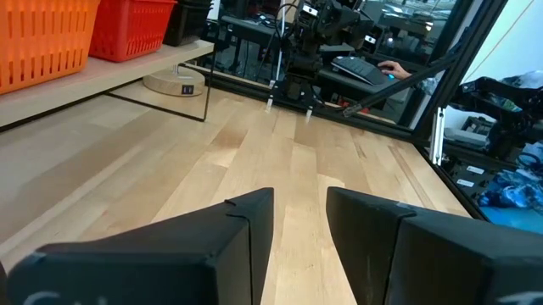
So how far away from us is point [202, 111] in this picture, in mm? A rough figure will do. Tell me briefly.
Point [202, 111] sits about 573 mm away.
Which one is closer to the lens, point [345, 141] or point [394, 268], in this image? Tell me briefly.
That's point [394, 268].
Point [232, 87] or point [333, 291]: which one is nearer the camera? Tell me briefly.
It looks like point [333, 291] is nearer.
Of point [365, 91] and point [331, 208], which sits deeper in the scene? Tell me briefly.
Farther: point [365, 91]
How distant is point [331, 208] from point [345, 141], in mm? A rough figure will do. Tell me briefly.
Roughly 561 mm.
